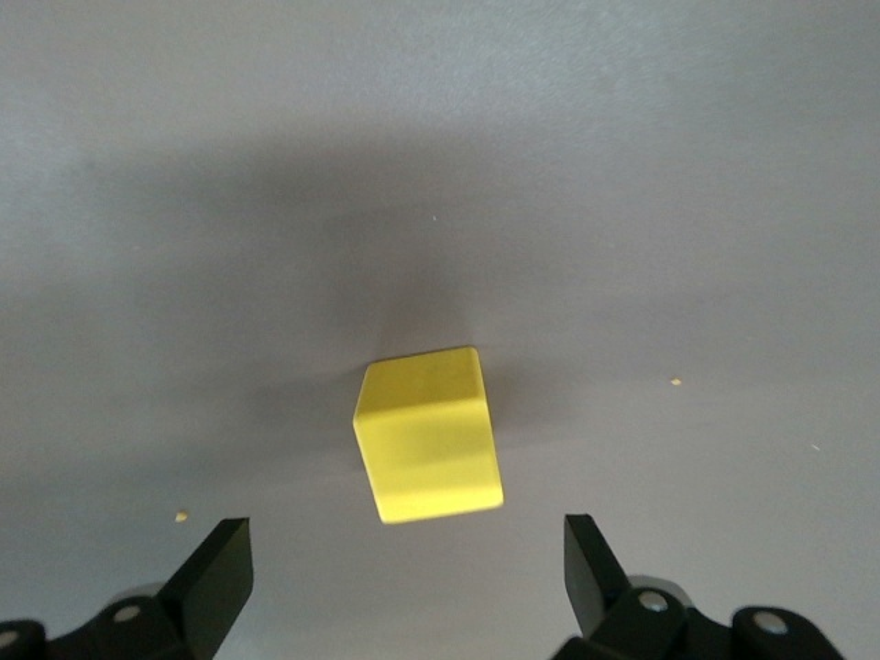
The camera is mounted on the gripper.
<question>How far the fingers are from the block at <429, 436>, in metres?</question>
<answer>0.038</answer>
